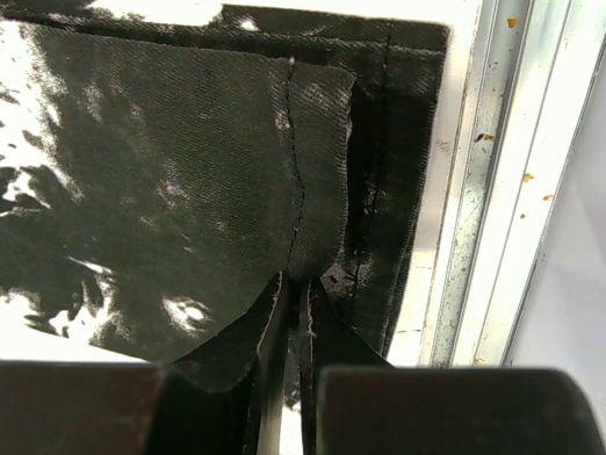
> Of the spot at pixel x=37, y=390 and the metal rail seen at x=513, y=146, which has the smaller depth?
The spot at pixel x=37, y=390
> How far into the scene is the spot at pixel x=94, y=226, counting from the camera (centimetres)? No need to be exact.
Approximately 18 centimetres
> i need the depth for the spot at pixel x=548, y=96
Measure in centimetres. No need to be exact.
Approximately 16 centimetres
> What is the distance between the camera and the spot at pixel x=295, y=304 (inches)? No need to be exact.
Approximately 4 inches
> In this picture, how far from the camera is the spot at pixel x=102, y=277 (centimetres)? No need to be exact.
Approximately 20 centimetres
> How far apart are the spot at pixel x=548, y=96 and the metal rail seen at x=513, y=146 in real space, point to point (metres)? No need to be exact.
Approximately 0.02 metres
